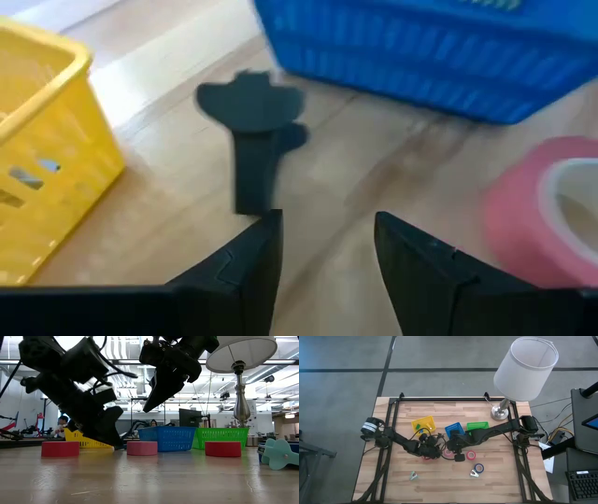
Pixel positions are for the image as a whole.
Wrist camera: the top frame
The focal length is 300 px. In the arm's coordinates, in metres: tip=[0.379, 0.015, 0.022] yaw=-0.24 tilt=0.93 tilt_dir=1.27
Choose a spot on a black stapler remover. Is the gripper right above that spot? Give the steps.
Black stapler remover: at (253, 122)
Going straight down, the gripper lands at: (323, 241)
Error right in the image ≈ -0.028 m
Error up in the image ≈ 0.028 m
Image right, in the arm's axes = (cos(yaw), sin(yaw)) = (cos(-0.24), sin(-0.24)) = (0.971, -0.238)
Image up, in the arm's axes = (-sin(yaw), cos(yaw)) = (0.238, 0.971)
Move = error right * image right + error up * image up = -0.028 * (0.971, -0.238) + 0.028 * (0.238, 0.971) = (-0.021, 0.034) m
Target = tip + move = (0.379, 0.015) + (-0.021, 0.034) = (0.358, 0.049) m
Distance to move = sqrt((-0.021)^2 + 0.034^2) = 0.040 m
Lined up (within 0.02 m)? 0.040 >= 0.02, so no
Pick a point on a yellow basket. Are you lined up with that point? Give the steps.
Yellow basket: at (37, 140)
Going straight down, the gripper lands at: (323, 241)
Error right in the image ≈ -0.095 m
Error up in the image ≈ 0.016 m
Image right, in the arm's axes = (cos(yaw), sin(yaw)) = (cos(-0.24), sin(-0.24)) = (0.971, -0.238)
Image up, in the arm's axes = (-sin(yaw), cos(yaw)) = (0.238, 0.971)
Move = error right * image right + error up * image up = -0.095 * (0.971, -0.238) + 0.016 * (0.238, 0.971) = (-0.088, 0.038) m
Target = tip + move = (0.379, 0.015) + (-0.088, 0.038) = (0.291, 0.053) m
Distance to move = sqrt((-0.088)^2 + 0.038^2) = 0.096 m
Lined up (within 0.02 m)? 0.096 >= 0.02, so no
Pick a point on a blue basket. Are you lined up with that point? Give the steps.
Blue basket: at (439, 47)
Going straight down, the gripper lands at: (323, 241)
Error right in the image ≈ 0.041 m
Error up in the image ≈ 0.059 m
Image right, in the arm's axes = (cos(yaw), sin(yaw)) = (cos(-0.24), sin(-0.24)) = (0.971, -0.238)
Image up, in the arm's axes = (-sin(yaw), cos(yaw)) = (0.238, 0.971)
Move = error right * image right + error up * image up = 0.041 * (0.971, -0.238) + 0.059 * (0.238, 0.971) = (0.054, 0.048) m
Target = tip + move = (0.379, 0.015) + (0.054, 0.048) = (0.433, 0.063) m
Distance to move = sqrt(0.054^2 + 0.048^2) = 0.072 m
Lined up (within 0.02 m)? 0.072 >= 0.02, so no
